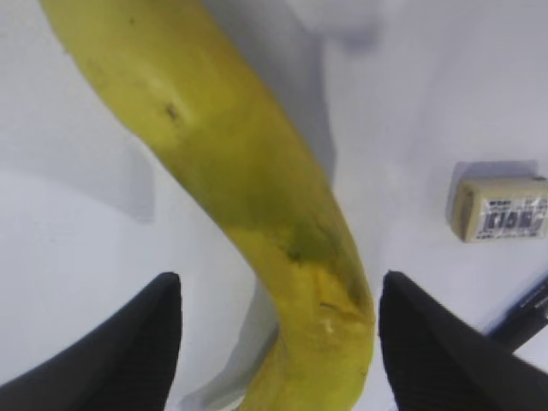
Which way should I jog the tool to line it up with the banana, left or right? Left.
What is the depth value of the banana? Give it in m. 0.09 m.
